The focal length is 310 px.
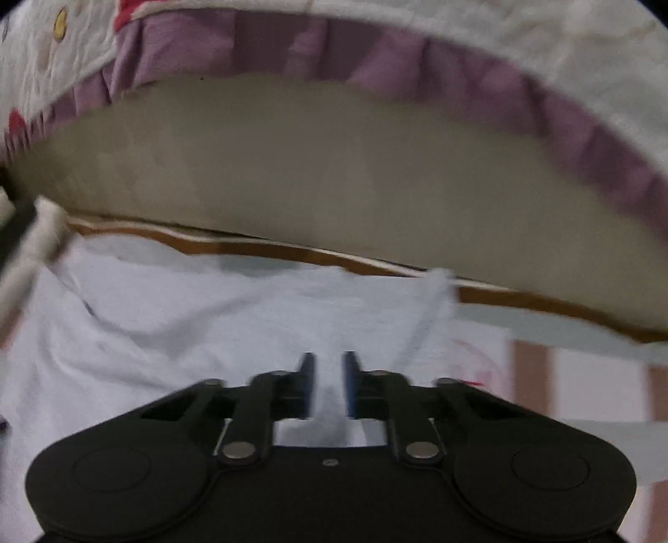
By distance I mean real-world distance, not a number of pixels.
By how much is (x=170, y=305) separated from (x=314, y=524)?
0.304 metres

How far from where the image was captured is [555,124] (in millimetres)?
138

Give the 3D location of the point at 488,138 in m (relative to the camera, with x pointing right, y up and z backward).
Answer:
(0.109, 0.103, -0.173)

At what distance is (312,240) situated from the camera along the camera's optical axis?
0.317 m

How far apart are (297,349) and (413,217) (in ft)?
0.486

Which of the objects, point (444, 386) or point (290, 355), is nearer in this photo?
point (444, 386)

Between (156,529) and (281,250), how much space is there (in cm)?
30.5

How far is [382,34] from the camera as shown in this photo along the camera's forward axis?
141mm

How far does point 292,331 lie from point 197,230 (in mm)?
198

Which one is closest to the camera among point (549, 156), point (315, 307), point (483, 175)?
point (549, 156)

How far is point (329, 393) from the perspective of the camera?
8.88 inches

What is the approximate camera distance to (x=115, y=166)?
33.7cm

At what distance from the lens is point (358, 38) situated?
5.81 inches

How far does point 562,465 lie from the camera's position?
0.137 ft

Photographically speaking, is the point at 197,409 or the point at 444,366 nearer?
the point at 197,409

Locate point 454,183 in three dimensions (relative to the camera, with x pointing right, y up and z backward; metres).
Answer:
(0.097, 0.082, -0.214)

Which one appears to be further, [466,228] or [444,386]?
[466,228]

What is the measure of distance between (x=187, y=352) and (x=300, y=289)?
12.2 cm

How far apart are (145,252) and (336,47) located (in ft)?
1.071

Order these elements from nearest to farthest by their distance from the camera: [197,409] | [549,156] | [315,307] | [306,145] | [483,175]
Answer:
[197,409] < [549,156] < [483,175] < [306,145] < [315,307]

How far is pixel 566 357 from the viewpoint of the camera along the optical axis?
0.732 ft

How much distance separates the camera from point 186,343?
266 millimetres

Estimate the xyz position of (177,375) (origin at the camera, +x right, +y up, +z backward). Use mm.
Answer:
(-132, -74, -246)
